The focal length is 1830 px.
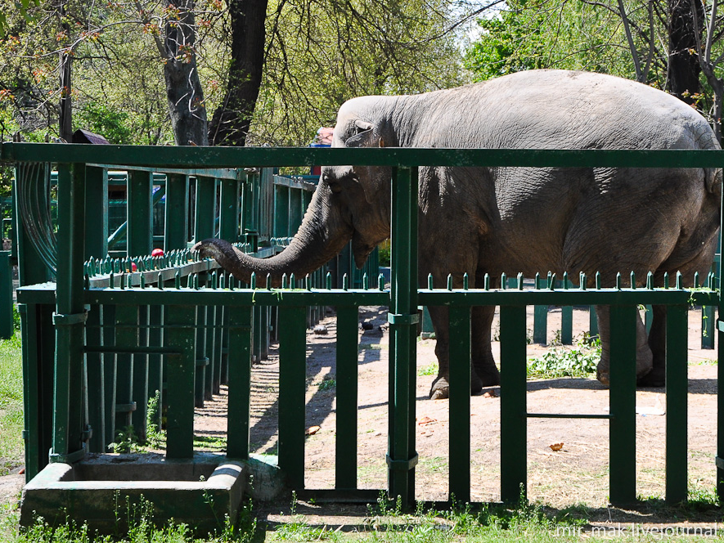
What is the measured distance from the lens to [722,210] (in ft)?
25.5

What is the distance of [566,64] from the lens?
3386cm

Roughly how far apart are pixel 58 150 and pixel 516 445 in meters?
2.29

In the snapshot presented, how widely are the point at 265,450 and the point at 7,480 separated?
8.14 feet

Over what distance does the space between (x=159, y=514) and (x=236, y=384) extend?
1.04 metres

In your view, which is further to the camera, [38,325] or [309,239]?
[309,239]

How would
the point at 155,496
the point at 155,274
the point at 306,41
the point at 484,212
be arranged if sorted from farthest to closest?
the point at 306,41
the point at 484,212
the point at 155,274
the point at 155,496

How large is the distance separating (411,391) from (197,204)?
709cm

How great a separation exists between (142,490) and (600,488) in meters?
2.28

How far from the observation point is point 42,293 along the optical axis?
25.5 ft

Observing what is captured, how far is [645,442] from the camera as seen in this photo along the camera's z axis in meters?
9.55

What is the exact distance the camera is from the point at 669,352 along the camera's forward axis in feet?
25.6

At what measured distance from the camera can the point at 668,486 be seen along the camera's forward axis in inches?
305

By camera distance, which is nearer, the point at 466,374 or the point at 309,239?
the point at 466,374

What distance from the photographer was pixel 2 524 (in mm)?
7458

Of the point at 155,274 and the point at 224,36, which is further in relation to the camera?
the point at 224,36

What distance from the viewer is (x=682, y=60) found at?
2982cm

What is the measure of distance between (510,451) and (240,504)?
1.19 m

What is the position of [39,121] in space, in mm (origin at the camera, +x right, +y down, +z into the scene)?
(-8775, -4087, 49772)

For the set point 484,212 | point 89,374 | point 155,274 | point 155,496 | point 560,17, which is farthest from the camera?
point 560,17

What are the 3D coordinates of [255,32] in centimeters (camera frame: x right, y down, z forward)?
(-177, -398, 3046)

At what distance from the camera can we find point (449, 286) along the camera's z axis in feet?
25.4

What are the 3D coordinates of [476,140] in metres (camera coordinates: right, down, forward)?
(0.86, -0.98, 13.68)
